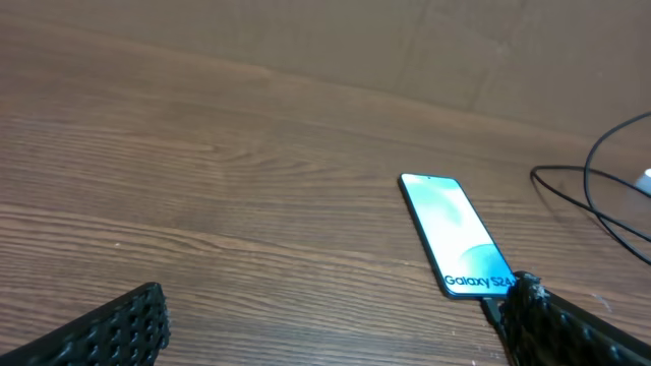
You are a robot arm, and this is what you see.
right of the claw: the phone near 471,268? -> yes
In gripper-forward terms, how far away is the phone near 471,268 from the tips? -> 6.2 in
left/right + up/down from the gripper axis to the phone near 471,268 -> 5.1 in to the right, 4.9 in down
